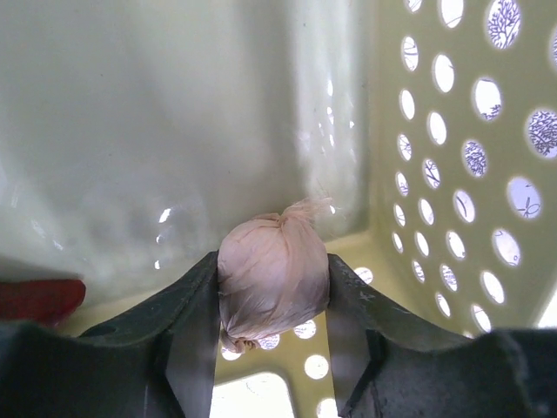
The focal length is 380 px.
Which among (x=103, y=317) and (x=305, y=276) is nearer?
(x=305, y=276)

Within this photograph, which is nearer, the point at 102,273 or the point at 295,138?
the point at 295,138

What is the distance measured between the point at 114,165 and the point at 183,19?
0.053 m

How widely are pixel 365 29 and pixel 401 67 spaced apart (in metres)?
0.017

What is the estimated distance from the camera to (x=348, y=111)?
13.2cm

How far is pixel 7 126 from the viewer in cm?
11.1

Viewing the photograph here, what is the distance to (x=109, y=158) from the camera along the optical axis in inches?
4.88

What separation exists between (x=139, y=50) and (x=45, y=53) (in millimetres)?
25

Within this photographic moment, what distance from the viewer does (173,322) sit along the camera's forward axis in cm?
7.8

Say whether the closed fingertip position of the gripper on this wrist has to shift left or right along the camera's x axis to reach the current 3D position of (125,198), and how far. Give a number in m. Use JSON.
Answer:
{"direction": "left", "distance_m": 0.053}

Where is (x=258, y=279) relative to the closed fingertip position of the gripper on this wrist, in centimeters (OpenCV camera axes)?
(-0.5, 0.2, -3.1)

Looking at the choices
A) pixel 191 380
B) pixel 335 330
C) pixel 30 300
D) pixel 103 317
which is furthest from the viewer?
pixel 103 317

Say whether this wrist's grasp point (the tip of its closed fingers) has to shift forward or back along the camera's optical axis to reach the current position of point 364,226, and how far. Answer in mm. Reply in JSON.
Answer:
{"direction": "forward", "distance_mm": 20}

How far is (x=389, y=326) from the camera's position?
7.5cm

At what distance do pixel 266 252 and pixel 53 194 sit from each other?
0.251 feet

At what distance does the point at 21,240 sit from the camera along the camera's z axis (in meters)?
0.138

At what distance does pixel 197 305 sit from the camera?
0.309ft

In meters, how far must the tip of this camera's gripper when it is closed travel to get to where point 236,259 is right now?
0.030

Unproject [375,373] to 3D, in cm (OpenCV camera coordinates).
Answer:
(1.8, 3.0, 6.8)

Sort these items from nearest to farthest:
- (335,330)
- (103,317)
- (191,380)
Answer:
(191,380), (335,330), (103,317)

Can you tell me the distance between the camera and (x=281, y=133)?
13.1 cm

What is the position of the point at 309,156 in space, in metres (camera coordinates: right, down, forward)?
(0.011, -0.020, 0.140)

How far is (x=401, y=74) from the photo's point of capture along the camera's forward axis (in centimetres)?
11.2

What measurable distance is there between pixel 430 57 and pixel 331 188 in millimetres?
66

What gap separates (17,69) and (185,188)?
0.197 ft

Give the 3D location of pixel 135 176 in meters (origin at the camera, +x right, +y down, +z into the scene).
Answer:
(-0.050, -0.011, 0.130)

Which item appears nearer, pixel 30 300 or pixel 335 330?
pixel 335 330
